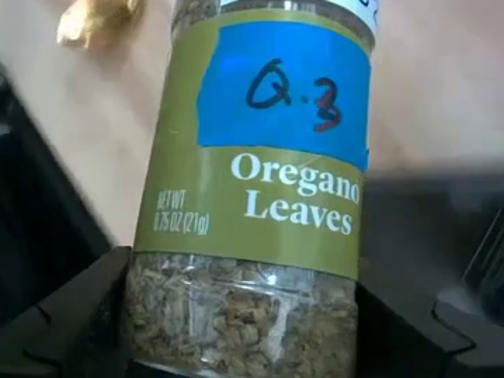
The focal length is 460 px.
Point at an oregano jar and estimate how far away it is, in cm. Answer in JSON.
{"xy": [267, 181], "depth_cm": 7.8}
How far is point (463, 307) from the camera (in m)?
0.24
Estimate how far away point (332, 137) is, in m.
0.08
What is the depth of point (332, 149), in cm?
8.2
